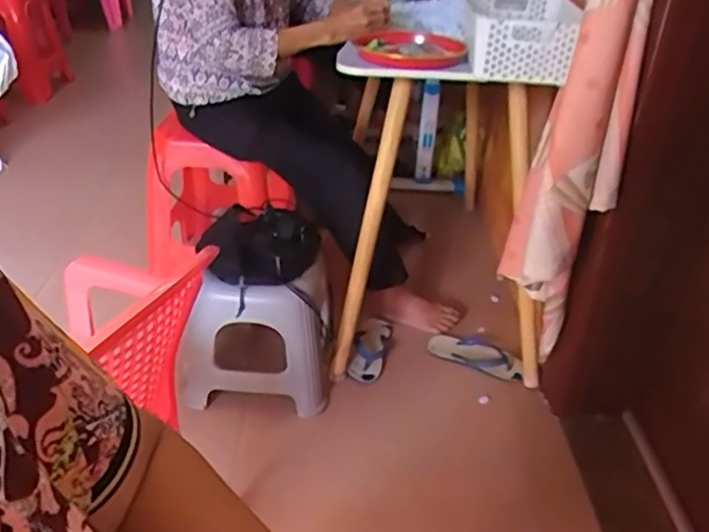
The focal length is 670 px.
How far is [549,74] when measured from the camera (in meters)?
1.165

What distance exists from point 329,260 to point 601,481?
811 millimetres

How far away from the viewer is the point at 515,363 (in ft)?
5.319

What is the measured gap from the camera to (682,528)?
1400 mm

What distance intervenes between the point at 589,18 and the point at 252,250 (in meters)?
0.762

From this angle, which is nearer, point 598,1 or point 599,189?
point 598,1

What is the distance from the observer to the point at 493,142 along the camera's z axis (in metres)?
2.098

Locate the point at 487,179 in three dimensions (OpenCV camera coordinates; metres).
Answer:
(0.441, -0.286, 2.215)

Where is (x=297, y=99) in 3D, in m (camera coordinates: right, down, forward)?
(-0.131, -0.381, 1.529)

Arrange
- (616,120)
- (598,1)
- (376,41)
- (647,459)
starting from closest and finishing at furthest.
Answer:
(598,1), (616,120), (376,41), (647,459)

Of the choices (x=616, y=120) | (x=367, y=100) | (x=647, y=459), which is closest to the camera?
(x=616, y=120)

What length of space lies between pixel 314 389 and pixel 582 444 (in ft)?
2.225

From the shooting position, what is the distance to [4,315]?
235mm

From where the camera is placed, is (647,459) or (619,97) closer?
(619,97)

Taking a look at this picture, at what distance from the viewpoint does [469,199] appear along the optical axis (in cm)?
237.5

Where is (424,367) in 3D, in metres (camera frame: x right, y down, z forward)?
(0.171, 0.250, 1.647)

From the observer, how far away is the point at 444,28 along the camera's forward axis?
1504mm

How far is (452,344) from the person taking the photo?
66.12 inches

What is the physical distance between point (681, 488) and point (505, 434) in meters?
0.392

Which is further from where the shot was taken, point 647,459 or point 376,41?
point 647,459

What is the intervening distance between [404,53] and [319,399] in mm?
739

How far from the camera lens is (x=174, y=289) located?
0.741 metres

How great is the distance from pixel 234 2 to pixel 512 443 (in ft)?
3.705
